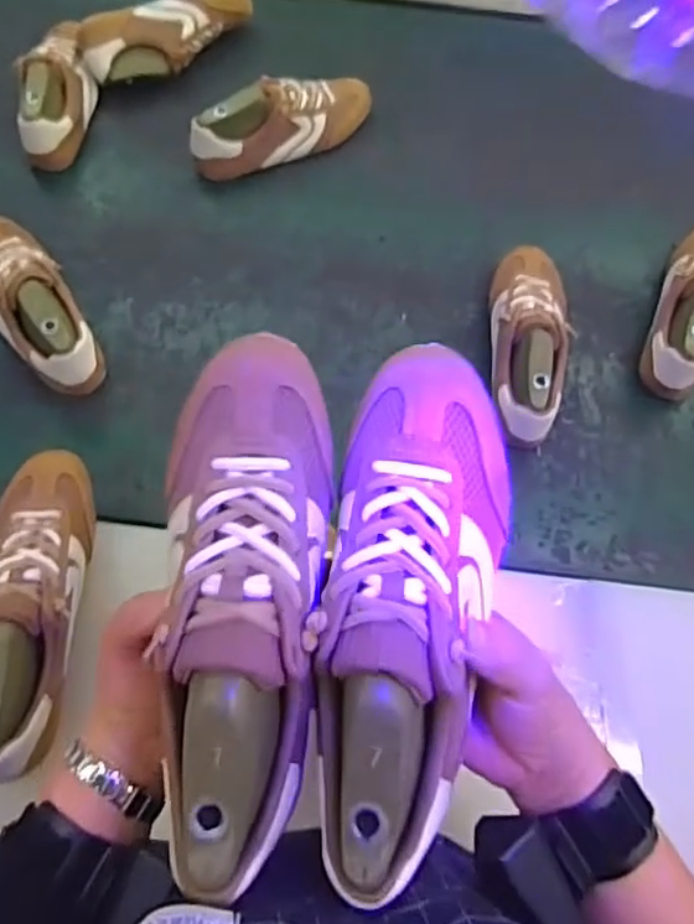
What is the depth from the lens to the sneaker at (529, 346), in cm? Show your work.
Edges: (527, 245), (534, 448)
Physical size across the view ≈ 22.1 cm
Apparent size = √((534 - 527)² + (448 - 245)²) = 203 px
Focal length ≈ 710 px
Distance from the camera = focal length × physical size / apparent size = 710 × 22.1 / 203 = 77.3 cm
